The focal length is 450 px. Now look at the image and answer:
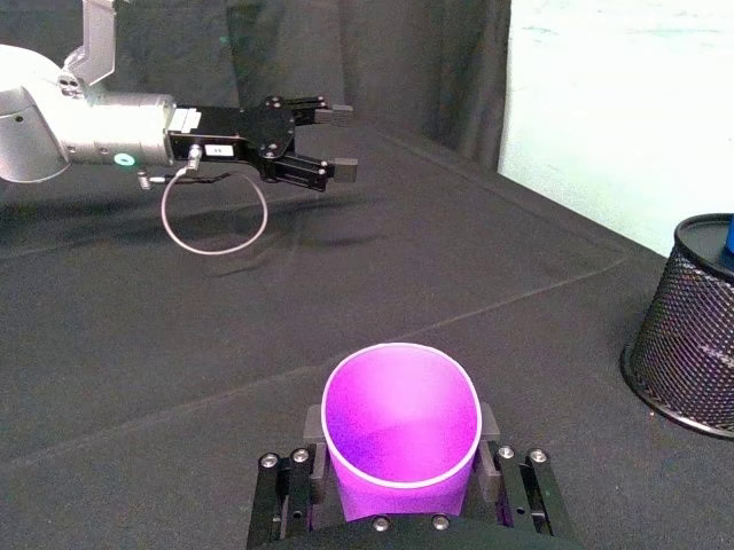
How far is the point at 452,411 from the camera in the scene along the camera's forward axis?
0.535 ft

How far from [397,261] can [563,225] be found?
0.633 feet

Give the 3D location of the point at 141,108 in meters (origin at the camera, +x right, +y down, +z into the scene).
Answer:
(-0.171, -0.128, 0.342)

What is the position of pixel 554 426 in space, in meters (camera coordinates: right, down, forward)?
(0.108, 0.087, 0.257)

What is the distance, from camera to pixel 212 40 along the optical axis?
703 mm

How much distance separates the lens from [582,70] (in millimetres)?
766

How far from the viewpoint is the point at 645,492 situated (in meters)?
0.223

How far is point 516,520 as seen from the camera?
12.1 cm

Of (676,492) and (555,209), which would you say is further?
(555,209)

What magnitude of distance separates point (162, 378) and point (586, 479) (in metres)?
0.254

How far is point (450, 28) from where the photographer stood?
0.819 m

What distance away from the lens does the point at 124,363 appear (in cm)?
30.2

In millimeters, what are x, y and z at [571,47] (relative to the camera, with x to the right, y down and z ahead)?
(356, -396, 776)

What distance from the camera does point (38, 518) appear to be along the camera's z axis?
21.3 cm

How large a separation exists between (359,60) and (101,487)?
0.761m

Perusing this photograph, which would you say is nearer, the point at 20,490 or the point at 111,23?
the point at 20,490

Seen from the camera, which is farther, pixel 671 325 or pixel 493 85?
pixel 493 85

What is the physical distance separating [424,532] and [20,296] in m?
0.403

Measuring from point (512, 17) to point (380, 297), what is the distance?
0.794 meters

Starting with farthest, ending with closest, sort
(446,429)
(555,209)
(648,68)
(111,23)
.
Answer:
(648,68) > (555,209) > (111,23) > (446,429)

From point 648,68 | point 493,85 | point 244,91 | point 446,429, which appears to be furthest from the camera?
point 493,85

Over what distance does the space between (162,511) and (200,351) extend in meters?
0.115

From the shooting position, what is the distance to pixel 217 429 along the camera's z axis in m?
0.256
